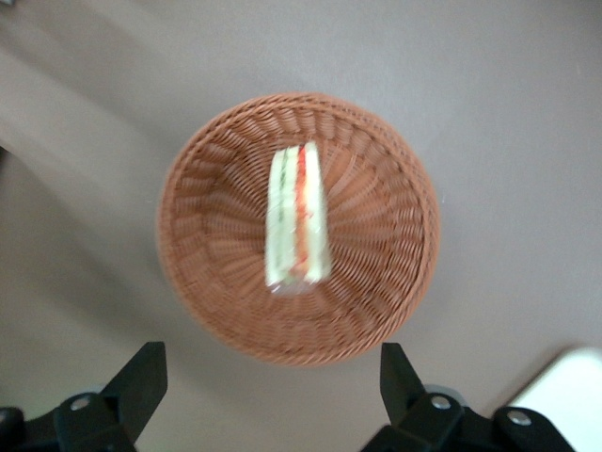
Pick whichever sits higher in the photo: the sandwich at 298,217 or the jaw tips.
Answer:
The sandwich at 298,217 is higher in the photo.
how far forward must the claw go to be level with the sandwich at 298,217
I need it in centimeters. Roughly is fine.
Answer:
Around 17 centimeters forward.
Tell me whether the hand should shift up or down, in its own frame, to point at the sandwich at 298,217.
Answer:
It's up.
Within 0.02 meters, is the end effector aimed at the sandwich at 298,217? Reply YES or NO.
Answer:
NO
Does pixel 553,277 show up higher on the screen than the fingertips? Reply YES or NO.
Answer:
YES.
